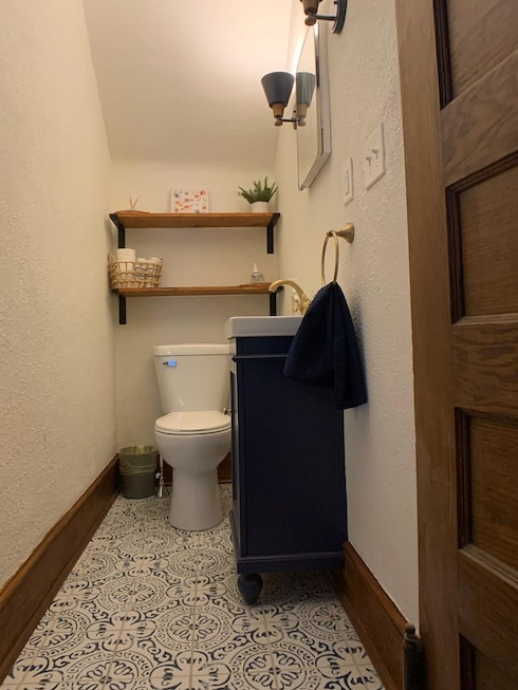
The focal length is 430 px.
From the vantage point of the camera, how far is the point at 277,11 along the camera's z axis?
199 cm

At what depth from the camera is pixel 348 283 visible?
4.23ft

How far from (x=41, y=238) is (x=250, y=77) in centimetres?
153

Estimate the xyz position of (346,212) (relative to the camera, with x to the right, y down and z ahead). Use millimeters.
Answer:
(258, -397, 1274)

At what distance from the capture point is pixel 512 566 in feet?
1.89

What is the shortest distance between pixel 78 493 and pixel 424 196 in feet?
5.22

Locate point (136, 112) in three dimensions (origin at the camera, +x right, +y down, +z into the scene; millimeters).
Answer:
(-675, -1287, 2255)

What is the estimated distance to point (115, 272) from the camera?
223cm

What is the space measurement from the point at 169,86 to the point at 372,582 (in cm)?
238

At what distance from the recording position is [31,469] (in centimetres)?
122

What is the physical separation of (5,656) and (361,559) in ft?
2.99

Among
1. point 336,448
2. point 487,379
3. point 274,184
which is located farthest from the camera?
point 274,184

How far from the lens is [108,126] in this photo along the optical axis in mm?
2284

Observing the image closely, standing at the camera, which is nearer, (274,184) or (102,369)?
(102,369)

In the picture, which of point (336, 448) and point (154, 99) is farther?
point (154, 99)

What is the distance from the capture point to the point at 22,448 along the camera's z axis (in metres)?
1.17

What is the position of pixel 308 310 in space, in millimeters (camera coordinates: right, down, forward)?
(136, -101, 1206)

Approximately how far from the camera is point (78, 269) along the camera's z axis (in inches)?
68.7

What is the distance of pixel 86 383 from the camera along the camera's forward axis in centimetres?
181

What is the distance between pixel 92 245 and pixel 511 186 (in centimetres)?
183

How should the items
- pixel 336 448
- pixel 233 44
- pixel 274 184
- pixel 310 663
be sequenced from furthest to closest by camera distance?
1. pixel 274 184
2. pixel 233 44
3. pixel 336 448
4. pixel 310 663

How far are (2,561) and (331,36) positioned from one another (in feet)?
5.79

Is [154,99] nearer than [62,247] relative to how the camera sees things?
No
